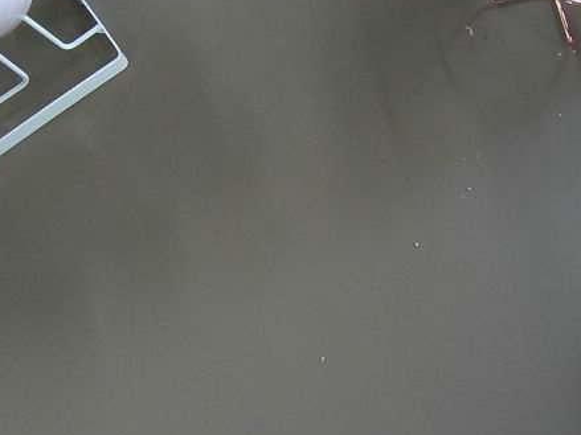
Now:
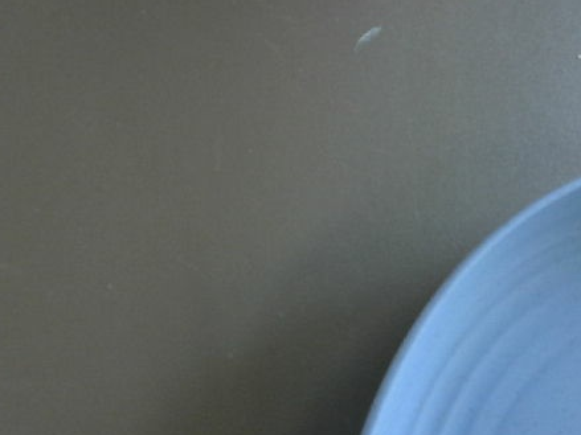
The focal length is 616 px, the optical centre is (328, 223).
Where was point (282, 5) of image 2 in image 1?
out of view
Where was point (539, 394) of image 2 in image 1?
out of view
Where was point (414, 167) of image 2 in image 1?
out of view
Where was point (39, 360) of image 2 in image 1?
[565, 316]
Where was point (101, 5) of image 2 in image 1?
[553, 165]
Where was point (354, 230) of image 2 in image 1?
out of view
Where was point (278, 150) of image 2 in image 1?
out of view
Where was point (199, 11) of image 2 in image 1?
out of view
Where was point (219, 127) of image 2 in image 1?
out of view
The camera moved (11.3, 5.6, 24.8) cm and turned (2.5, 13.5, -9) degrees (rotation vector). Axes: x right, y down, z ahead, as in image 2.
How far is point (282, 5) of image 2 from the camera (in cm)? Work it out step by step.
Match in image 1: out of view, so can't triangulate
Depth by eye: about 18.3 cm
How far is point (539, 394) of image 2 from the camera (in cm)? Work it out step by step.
Match in image 1: out of view, so can't triangulate
Depth by eye: about 17.8 cm
